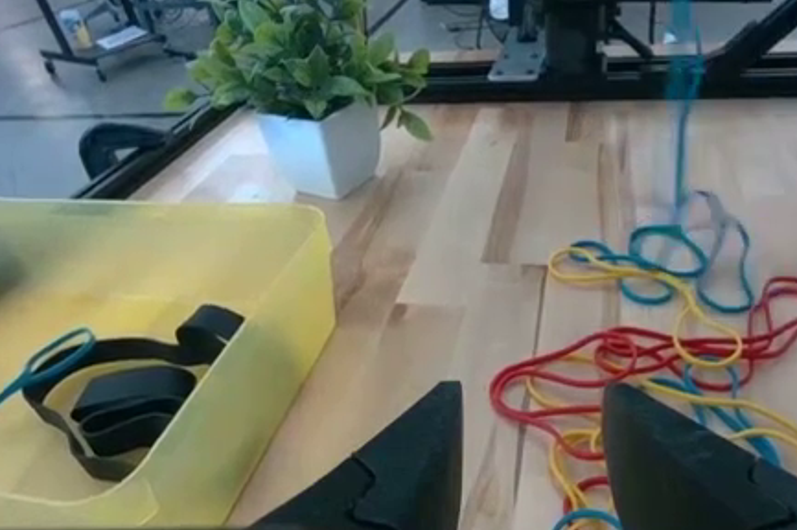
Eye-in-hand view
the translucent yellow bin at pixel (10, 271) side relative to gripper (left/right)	left
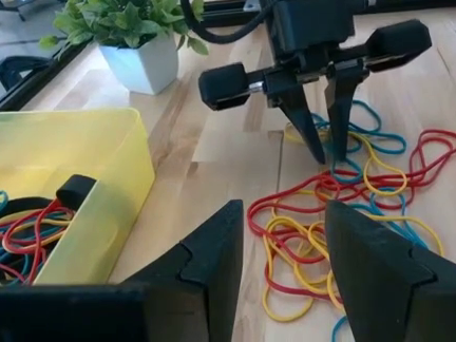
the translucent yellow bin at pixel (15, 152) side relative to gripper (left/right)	left
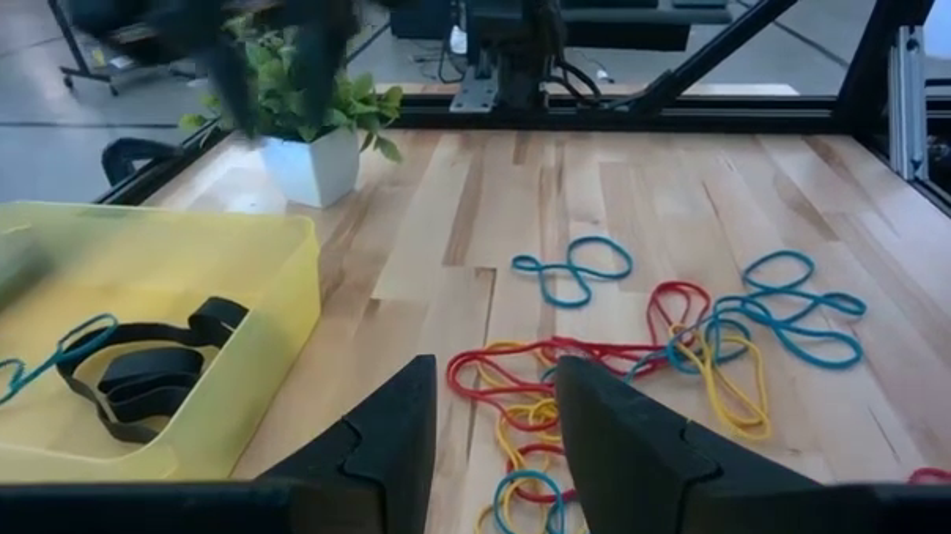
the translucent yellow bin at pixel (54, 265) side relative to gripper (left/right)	left
